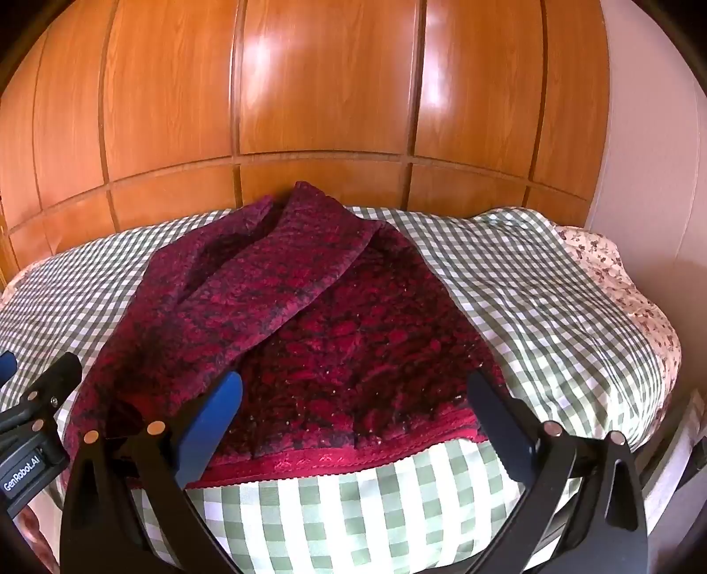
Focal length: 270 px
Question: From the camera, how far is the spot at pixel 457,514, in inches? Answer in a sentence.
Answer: It's roughly 7.2 inches from the lens.

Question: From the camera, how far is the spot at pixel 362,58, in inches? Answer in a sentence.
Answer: It's roughly 15.0 inches from the lens.

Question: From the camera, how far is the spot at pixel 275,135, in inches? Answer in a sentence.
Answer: It's roughly 18.5 inches from the lens.

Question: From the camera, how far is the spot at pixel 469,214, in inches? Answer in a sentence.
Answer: It's roughly 26.1 inches from the lens.

